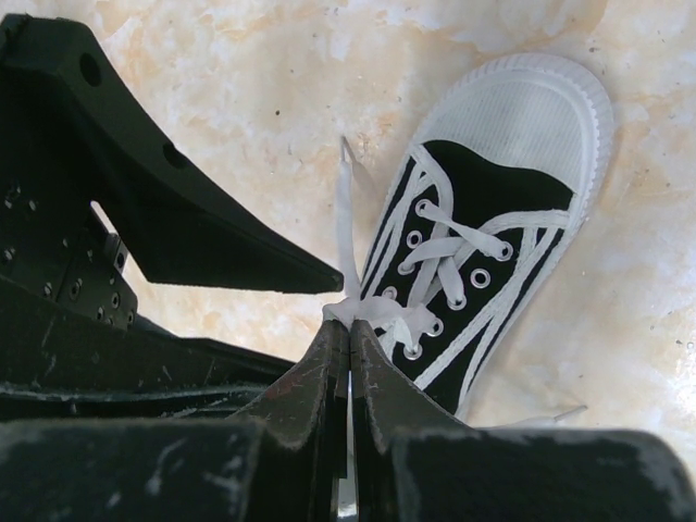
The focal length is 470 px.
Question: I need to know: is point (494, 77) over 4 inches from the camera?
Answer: yes

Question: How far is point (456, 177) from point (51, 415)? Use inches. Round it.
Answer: approx. 7 inches

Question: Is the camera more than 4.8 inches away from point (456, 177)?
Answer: yes

